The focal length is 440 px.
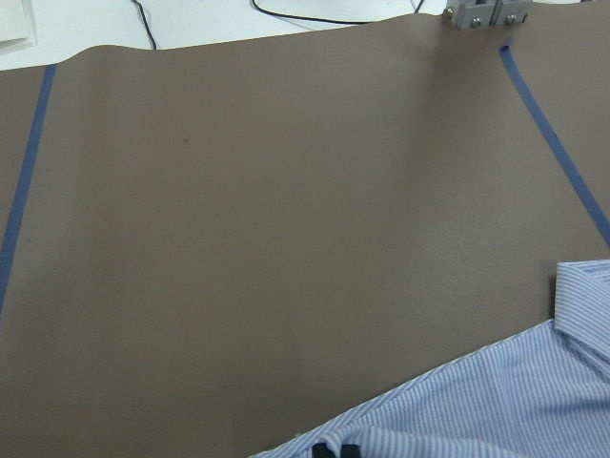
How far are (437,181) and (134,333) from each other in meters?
0.226

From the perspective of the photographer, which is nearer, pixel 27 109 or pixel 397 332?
pixel 397 332

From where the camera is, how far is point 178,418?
24.0cm

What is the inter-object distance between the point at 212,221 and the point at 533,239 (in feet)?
0.704

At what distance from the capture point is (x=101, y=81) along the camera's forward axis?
1.261 feet

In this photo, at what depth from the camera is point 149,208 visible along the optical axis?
0.314 meters

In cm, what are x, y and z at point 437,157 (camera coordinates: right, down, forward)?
(9.8, -5.5, 33.0)

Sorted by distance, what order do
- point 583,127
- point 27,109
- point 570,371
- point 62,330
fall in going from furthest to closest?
point 27,109, point 583,127, point 62,330, point 570,371

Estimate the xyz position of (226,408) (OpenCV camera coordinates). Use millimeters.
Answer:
(-43, 97, 242)

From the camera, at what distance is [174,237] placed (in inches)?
11.81

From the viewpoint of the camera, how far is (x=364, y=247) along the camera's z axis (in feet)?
0.956

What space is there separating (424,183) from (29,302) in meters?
0.273

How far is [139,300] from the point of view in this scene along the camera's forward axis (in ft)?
0.906

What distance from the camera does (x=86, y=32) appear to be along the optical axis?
598 mm

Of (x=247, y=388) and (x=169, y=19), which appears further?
(x=169, y=19)

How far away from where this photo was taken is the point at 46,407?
9.62 inches

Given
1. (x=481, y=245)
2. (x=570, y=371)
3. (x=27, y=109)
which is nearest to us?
(x=570, y=371)

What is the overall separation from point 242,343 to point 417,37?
31.3 cm

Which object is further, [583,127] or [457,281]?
[583,127]

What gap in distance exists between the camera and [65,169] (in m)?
0.336

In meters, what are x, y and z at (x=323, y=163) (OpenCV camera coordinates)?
(0.013, -0.051, 0.330)

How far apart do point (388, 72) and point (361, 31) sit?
6.0 cm

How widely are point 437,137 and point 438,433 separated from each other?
210mm
